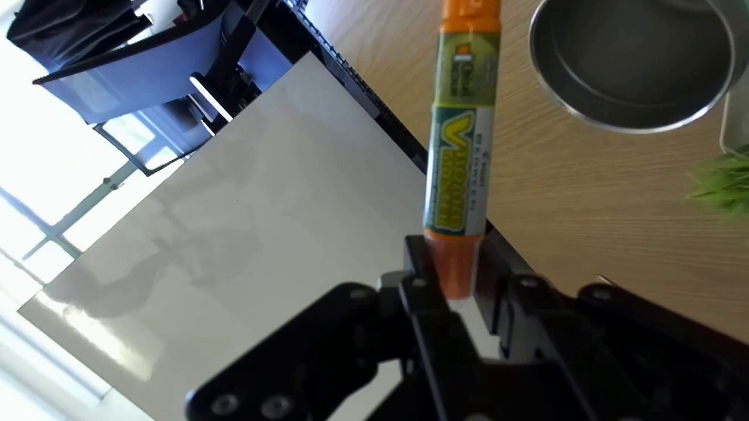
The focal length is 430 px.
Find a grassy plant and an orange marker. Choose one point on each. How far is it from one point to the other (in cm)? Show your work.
Grassy plant: pixel (721, 176), depth ≈ 24.6 cm
Orange marker: pixel (471, 27), depth ≈ 13.3 cm
Offset across the image ≈ 17.3 cm
Depth offset = 24.6 - 13.3 = 11.3 cm
Total distance = √(offset across the image² + depth offset²) = √(17.3² + 11.3²) = 20.7 cm
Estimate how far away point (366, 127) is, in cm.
86.6
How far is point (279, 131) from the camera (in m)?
0.814
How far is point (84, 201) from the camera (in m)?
3.222
